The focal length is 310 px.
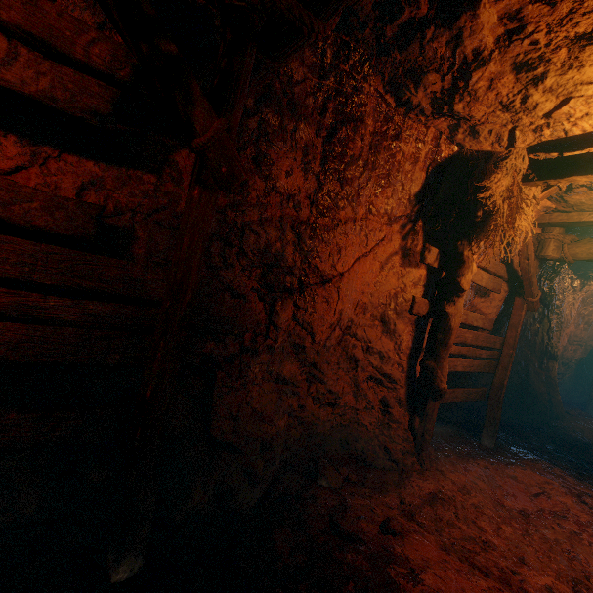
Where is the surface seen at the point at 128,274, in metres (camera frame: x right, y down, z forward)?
(-1.14, -0.15, 2.11)

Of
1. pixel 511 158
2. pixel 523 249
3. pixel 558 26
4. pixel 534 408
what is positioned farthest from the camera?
pixel 534 408

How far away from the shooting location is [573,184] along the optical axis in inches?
180

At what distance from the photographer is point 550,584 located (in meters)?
2.84

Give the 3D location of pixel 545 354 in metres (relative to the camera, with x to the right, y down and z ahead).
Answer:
(6.69, 1.54, 8.43)

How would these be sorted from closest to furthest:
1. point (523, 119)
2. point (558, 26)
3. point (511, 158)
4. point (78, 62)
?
point (78, 62)
point (558, 26)
point (523, 119)
point (511, 158)

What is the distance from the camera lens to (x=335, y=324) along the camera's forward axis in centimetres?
373

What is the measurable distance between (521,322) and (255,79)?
20.0ft

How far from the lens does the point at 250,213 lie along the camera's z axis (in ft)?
9.38

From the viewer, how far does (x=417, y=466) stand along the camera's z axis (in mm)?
4253

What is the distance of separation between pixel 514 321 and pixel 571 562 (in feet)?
12.4

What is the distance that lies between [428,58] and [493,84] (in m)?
0.71

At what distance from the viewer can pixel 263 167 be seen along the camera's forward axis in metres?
2.90

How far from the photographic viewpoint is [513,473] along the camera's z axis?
4869 mm

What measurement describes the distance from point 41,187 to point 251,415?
2.55 m

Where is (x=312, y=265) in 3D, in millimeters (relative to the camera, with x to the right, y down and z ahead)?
(168, -336, 3348)

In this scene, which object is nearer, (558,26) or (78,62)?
(78,62)

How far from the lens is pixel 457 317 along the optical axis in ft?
13.8

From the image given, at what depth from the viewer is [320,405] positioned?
406 cm

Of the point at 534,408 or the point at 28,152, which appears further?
the point at 534,408

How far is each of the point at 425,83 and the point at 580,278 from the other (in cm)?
964

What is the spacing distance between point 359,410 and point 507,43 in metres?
4.17
